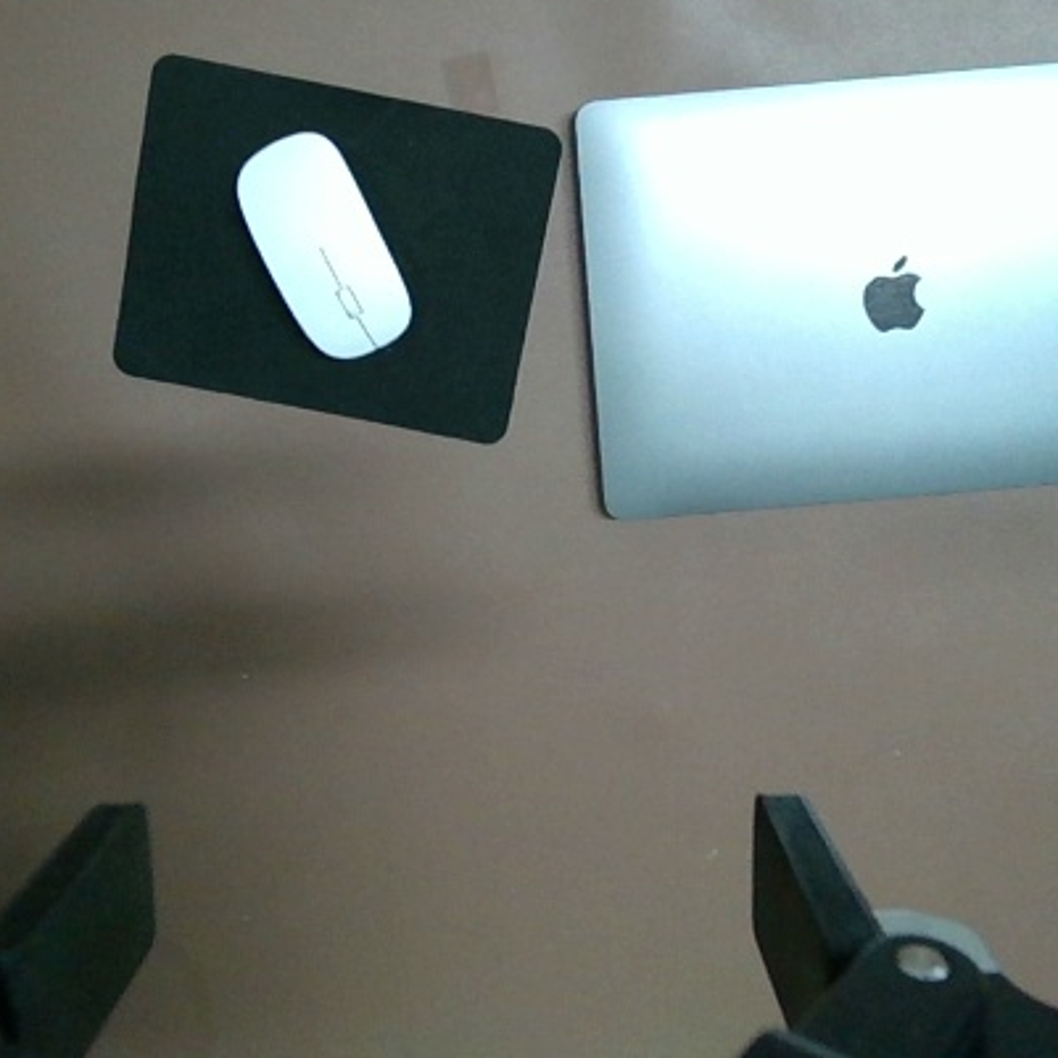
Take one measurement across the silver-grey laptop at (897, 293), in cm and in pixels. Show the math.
Real span ≈ 20.9 cm
Opposite edges: (879, 80), (914, 493)
Span in the image = √((914 - 879)² + (493 - 80)²) = 414 px
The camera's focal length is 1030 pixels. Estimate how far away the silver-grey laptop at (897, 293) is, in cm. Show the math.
Depth = focal length · real span / span in the image = 1030 · 20.9 / 414 = 52.0 cm
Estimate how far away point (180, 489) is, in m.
0.54
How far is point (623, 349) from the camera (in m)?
0.52
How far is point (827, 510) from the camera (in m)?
0.54
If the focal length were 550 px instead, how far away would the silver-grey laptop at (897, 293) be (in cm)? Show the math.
Depth = focal length · real span / span in the image = 550 · 20.9 / 414 = 27.8 cm
